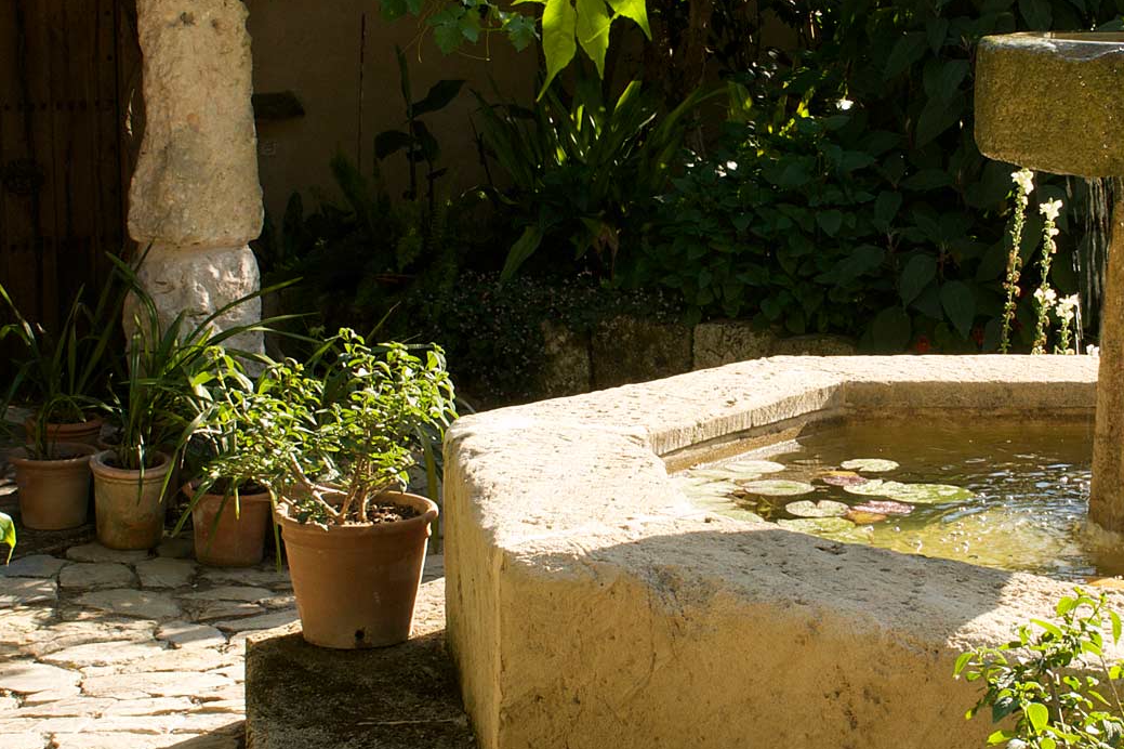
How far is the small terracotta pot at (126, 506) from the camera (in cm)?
632.8
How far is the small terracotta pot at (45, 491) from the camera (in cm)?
650.4
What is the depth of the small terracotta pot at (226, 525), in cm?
623.4
